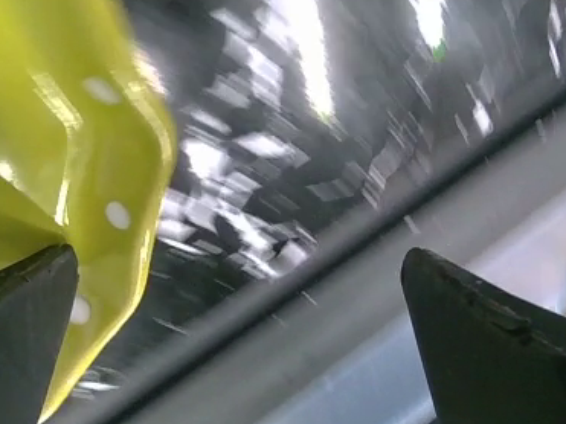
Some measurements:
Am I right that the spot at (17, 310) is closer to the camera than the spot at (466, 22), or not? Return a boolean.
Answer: true
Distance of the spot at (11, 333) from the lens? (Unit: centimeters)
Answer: about 10.7 centimeters
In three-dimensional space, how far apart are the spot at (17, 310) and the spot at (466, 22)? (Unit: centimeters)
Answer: about 16.9 centimeters
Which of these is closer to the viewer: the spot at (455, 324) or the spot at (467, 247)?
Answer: the spot at (455, 324)
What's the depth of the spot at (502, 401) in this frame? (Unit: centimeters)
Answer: about 9.3 centimeters
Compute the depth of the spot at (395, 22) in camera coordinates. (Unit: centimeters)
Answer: about 18.1 centimeters
